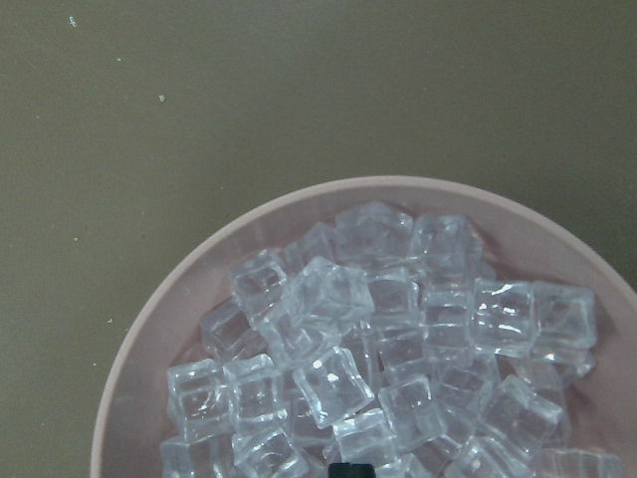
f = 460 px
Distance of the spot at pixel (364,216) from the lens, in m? The camera is 0.178 metres from the spot at pixel (364,216).
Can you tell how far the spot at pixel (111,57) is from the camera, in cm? The depth is 26.7 centimetres.
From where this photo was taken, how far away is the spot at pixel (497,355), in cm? 17.6 centimetres or so.
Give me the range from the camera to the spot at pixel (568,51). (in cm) It's 25.6 centimetres away.
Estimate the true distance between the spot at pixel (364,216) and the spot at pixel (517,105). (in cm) approx 13.6 centimetres
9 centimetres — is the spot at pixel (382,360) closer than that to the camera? no
